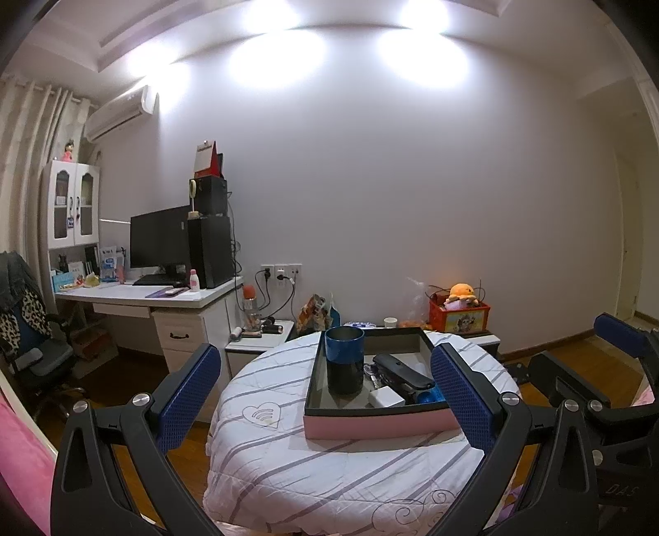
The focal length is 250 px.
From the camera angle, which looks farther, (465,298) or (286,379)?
(465,298)

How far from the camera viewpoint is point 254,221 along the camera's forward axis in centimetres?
145.3

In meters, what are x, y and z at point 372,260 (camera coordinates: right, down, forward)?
(0.286, -0.061, 1.439)

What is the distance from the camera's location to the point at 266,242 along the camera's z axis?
1.47 metres

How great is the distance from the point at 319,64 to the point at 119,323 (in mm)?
2602

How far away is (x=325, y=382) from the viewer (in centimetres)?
44.8

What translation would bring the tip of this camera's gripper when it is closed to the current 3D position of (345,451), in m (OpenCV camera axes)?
(0.031, 0.205, 0.144)

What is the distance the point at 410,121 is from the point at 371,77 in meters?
0.39

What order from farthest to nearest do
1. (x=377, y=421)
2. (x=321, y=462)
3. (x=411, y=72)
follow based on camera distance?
(x=411, y=72) → (x=377, y=421) → (x=321, y=462)

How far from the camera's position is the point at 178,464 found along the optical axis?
0.78 metres

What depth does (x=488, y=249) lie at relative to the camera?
54.11 inches

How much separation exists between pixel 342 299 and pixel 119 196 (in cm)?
190.5

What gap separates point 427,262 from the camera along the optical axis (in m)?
1.42

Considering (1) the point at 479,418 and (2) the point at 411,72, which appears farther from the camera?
(2) the point at 411,72

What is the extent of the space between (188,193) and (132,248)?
1.762 ft

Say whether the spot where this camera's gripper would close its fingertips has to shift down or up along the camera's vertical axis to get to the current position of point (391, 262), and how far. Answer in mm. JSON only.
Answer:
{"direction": "up", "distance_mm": 86}

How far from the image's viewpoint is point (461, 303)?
4.090 feet

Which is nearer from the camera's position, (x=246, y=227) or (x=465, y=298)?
(x=465, y=298)

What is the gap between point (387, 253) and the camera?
4.676ft

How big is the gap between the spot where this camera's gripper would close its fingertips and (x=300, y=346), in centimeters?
50.0

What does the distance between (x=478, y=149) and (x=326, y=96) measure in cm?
102.4

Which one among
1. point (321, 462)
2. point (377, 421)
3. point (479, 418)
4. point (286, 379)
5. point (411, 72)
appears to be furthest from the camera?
point (411, 72)

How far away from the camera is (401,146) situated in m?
1.32

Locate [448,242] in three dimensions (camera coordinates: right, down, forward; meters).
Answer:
(0.757, -0.170, 1.389)

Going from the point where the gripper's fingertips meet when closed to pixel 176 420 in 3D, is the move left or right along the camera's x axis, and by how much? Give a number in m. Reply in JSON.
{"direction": "left", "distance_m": 0.050}

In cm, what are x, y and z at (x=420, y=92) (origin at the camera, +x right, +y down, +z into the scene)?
(63.2, -114.5, 125.3)

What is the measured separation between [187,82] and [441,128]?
1855mm
